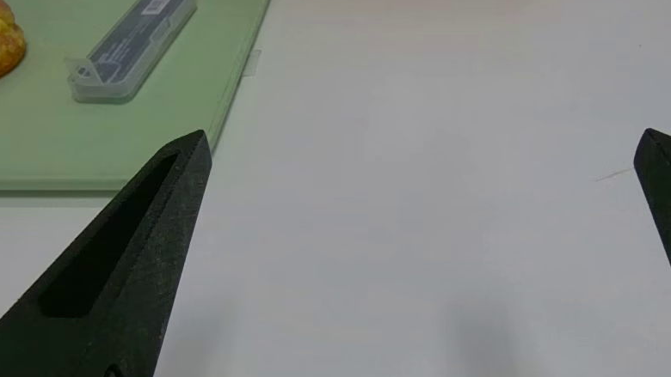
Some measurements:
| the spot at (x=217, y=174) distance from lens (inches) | 11.1 |
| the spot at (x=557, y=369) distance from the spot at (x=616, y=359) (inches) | 0.9 |
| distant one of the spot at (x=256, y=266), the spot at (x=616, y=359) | spot at (x=256, y=266) |
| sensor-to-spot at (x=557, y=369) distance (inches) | 7.6 |
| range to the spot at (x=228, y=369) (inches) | 8.1 |
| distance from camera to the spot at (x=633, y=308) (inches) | 8.2 |
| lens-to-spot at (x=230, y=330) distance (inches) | 8.6 |
